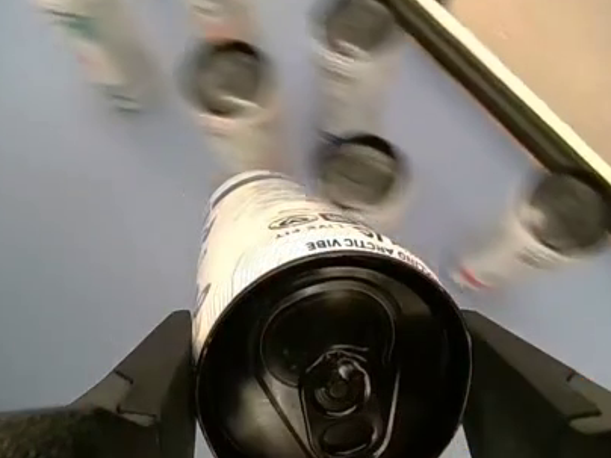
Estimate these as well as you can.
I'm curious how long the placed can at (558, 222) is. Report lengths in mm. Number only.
86
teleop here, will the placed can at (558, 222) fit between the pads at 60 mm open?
yes
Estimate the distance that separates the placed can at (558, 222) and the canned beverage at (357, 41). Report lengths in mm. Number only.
159
